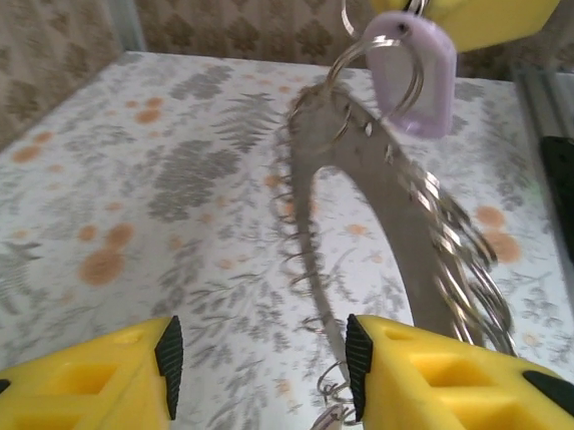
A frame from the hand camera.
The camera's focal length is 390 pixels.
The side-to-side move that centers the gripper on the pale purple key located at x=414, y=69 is 1.4 inches to the right.
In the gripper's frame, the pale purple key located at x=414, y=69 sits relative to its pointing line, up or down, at 2.3 inches up.
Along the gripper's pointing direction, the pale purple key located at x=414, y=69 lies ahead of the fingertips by 1.0 inches.
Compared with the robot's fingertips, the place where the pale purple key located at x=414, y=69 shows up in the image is higher.
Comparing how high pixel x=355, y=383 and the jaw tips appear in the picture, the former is lower.
